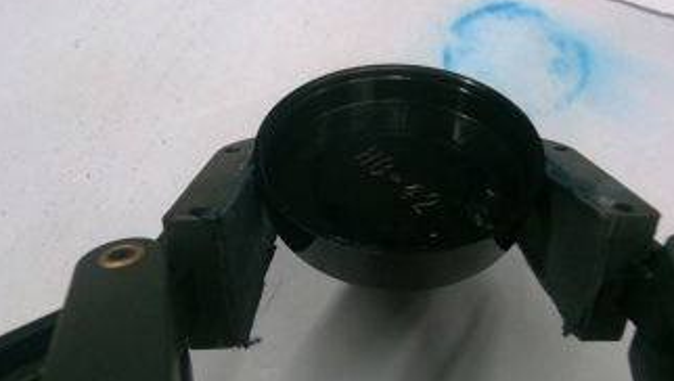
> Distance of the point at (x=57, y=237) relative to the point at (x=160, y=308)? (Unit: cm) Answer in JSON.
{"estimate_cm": 11.3}
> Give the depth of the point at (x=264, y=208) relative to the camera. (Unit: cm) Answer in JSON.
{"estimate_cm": 8.9}
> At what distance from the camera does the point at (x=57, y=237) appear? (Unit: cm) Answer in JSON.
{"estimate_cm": 15.1}
